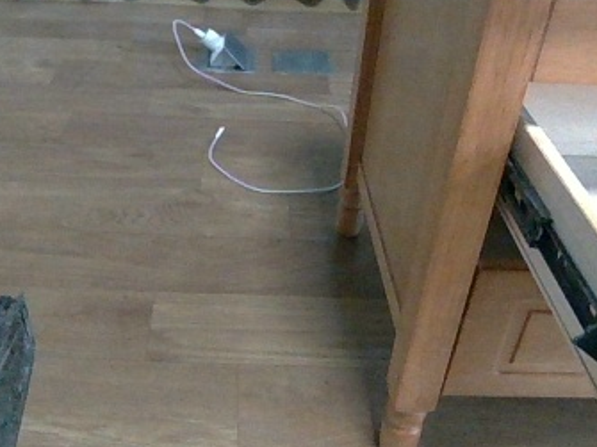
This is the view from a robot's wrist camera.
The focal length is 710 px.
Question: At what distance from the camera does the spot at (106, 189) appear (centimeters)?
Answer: 105 centimeters

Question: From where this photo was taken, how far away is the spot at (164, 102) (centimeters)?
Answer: 128 centimeters

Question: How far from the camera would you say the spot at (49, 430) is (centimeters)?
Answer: 71 centimeters

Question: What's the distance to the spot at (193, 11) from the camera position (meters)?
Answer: 1.65 meters

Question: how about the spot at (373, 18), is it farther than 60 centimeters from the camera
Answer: Yes

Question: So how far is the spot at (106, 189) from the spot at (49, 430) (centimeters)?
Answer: 43 centimeters

